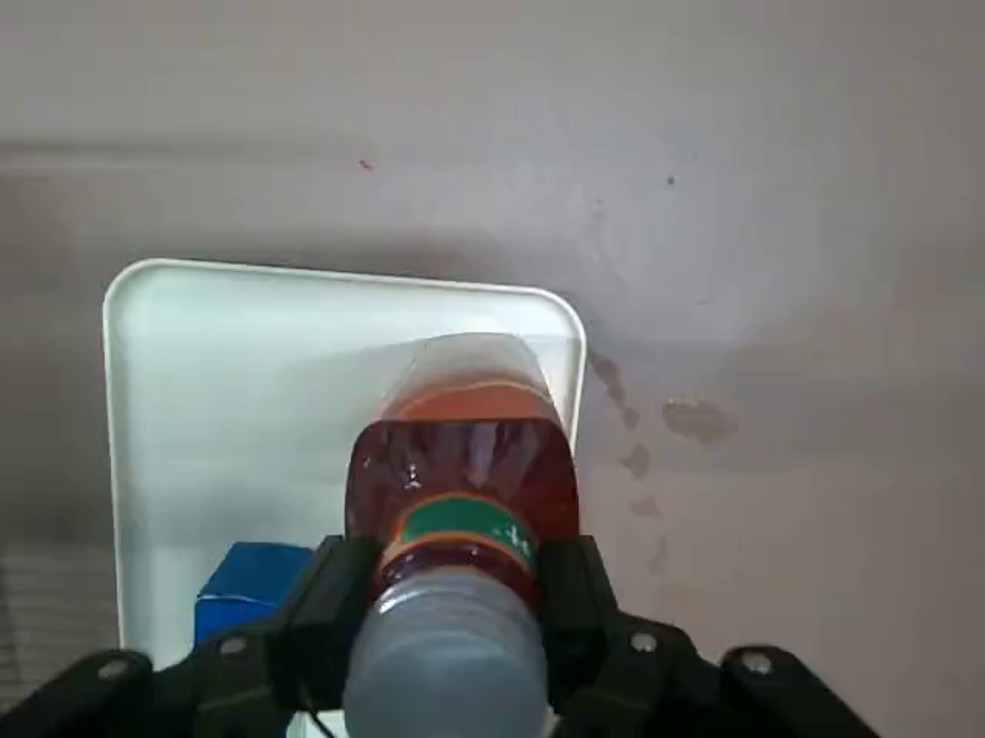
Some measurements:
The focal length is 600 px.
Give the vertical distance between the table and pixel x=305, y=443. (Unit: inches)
Measured up from the table, pixel x=305, y=443 is at 0.0 inches.

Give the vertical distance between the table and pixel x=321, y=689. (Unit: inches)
Measured up from the table, pixel x=321, y=689 is at 9.5 inches.

